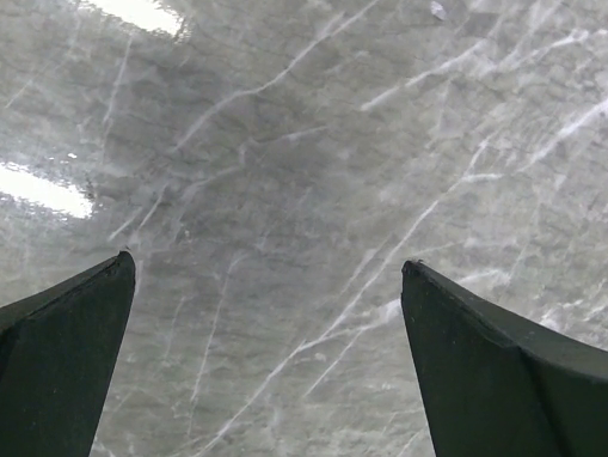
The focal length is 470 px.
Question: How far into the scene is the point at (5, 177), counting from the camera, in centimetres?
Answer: 20.9 centimetres.

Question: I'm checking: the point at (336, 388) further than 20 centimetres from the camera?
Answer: Yes.

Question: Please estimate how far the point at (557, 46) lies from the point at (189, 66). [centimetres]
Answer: 21.8 centimetres.

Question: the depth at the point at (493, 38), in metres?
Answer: 0.266 metres.

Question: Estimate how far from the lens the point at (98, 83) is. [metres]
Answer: 0.208 metres.

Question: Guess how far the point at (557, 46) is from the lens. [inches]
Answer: 11.1 inches.

